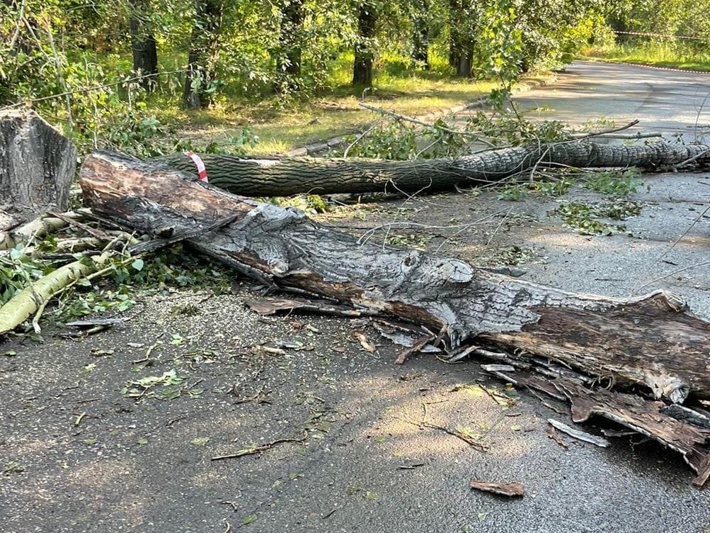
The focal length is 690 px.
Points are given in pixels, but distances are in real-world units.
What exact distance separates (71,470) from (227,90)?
11.6 m

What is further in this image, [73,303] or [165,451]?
[73,303]

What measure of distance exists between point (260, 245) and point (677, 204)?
5217mm

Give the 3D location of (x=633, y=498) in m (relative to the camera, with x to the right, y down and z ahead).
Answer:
(1.12, 0.93, 2.73)

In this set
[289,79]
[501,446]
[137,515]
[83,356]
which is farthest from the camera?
[289,79]

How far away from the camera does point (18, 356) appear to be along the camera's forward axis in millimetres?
3777

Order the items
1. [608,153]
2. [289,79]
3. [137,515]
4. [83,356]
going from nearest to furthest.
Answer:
[137,515]
[83,356]
[608,153]
[289,79]

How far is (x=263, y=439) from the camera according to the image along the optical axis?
3066 mm

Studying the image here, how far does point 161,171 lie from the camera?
5.32 m

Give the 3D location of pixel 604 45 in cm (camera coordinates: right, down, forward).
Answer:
(1510, -1337, 4103)

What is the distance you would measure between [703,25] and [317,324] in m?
44.6

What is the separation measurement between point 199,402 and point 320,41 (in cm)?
927

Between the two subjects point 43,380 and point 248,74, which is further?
point 248,74

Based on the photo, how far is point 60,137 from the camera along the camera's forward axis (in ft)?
18.7

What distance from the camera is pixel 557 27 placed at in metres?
20.3

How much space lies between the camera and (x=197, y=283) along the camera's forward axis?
492cm

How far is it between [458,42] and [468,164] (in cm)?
1183

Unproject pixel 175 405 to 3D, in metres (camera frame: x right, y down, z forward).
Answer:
(-0.87, 0.67, 3.35)

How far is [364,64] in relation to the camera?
15.8 meters

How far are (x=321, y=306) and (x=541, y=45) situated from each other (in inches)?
676

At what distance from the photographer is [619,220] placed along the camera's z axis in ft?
22.9

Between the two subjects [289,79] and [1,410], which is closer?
[1,410]

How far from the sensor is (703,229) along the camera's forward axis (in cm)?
667
